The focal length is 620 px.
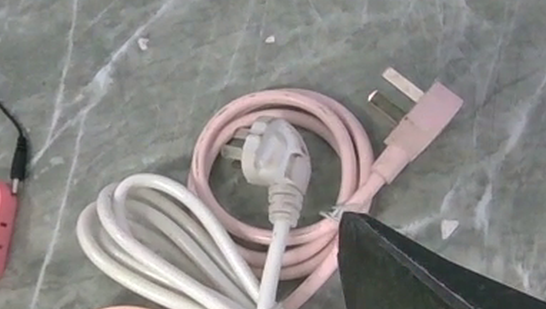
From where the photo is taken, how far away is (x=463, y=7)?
12.93 inches

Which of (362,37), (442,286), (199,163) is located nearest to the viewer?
(442,286)

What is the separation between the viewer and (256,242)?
0.301 meters

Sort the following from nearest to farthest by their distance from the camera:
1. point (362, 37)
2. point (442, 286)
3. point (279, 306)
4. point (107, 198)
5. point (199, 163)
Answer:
point (442, 286) < point (279, 306) < point (107, 198) < point (199, 163) < point (362, 37)

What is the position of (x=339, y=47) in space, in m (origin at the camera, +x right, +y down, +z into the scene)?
(0.034, -0.056, 0.336)

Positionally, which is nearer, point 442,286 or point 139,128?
point 442,286

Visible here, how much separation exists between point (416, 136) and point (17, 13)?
0.265 metres

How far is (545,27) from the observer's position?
1.043ft

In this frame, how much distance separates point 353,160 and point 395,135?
1.00 inches

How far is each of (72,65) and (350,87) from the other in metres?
0.168

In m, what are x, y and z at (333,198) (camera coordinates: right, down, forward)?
(0.029, 0.022, 0.316)

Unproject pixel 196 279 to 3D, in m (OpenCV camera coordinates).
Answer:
(-0.036, 0.058, 0.285)

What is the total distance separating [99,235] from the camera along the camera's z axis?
284mm

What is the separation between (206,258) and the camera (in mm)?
290

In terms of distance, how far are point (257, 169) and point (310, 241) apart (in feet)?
0.136

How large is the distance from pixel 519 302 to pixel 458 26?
0.252 m

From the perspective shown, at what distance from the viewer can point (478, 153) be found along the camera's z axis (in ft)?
1.010

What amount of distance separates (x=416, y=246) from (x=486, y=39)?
0.737 feet

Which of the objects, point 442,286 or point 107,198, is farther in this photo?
point 107,198

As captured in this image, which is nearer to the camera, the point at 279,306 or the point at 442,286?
the point at 442,286

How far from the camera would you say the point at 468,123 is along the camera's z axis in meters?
0.312

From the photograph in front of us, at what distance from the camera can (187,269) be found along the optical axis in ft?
0.950

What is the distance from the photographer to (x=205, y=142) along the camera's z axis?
0.317 m
